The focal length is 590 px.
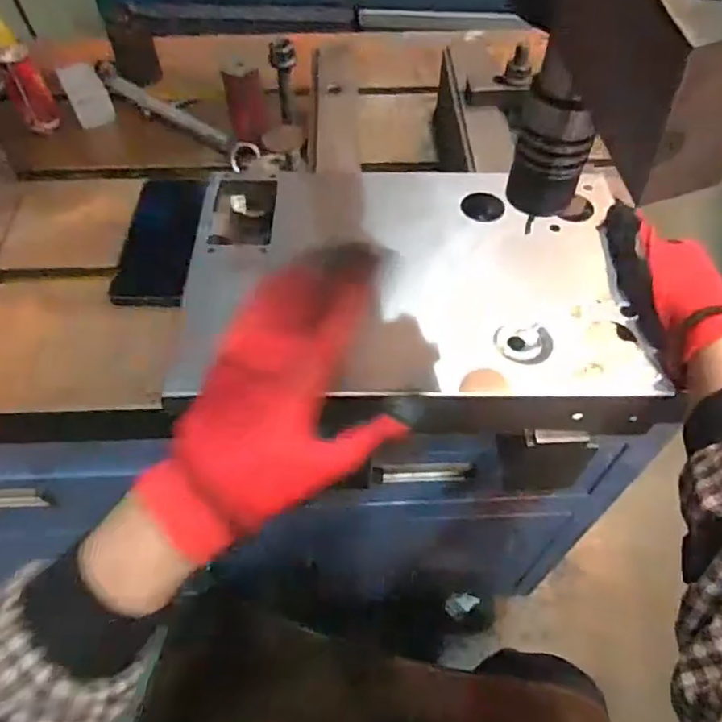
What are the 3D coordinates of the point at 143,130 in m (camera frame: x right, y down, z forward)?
(-0.251, -0.267, 0.688)

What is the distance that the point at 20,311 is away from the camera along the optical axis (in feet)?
1.734

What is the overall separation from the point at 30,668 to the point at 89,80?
0.676 metres

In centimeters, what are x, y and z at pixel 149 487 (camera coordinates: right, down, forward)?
(-9.9, 5.9, 27.9)

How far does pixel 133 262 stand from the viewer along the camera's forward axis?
1.821 ft

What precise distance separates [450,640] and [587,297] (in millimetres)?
914

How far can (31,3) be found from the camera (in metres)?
0.867

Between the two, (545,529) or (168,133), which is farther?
(545,529)

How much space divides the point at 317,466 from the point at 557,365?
170 millimetres

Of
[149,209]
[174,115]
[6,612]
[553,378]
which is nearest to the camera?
[6,612]

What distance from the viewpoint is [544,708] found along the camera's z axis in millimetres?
579

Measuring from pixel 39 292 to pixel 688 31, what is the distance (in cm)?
54.8

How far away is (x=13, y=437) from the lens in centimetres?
52.3

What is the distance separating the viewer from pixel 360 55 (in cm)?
81.1

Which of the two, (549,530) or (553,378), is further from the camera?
(549,530)

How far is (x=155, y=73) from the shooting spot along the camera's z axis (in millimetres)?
755

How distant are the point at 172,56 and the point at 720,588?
802mm

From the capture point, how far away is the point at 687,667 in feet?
0.819

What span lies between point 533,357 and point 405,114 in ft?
1.513

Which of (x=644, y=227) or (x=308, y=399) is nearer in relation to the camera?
(x=308, y=399)

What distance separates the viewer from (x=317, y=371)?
278 mm

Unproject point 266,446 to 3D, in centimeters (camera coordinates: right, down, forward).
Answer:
(-4.3, 3.8, 26.8)

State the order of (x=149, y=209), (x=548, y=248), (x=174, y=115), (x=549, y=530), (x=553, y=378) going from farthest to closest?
(x=549, y=530) → (x=174, y=115) → (x=149, y=209) → (x=548, y=248) → (x=553, y=378)
